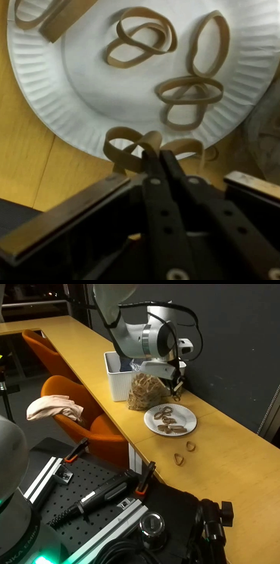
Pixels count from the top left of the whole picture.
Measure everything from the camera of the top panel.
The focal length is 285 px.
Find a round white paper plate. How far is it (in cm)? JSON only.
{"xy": [95, 89], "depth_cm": 27.6}
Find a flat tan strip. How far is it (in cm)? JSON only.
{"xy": [67, 19], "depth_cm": 23.4}
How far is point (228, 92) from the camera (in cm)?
25.9
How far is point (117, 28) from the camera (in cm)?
23.8
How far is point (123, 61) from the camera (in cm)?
25.7
